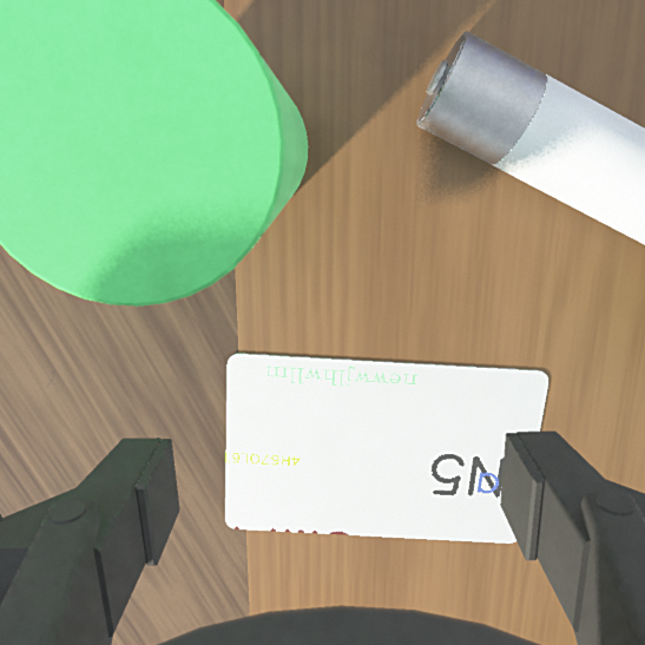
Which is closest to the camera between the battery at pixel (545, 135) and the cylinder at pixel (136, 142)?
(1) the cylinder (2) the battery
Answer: (1) the cylinder
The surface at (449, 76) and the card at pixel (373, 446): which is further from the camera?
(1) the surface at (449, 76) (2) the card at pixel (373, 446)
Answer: (2) the card at pixel (373, 446)
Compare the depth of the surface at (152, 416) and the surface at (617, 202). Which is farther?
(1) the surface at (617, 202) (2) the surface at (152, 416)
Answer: (2) the surface at (152, 416)
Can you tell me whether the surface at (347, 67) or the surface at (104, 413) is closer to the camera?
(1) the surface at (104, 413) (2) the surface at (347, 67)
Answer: (2) the surface at (347, 67)
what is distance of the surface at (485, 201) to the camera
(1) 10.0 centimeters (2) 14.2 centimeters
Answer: (2) 14.2 centimeters
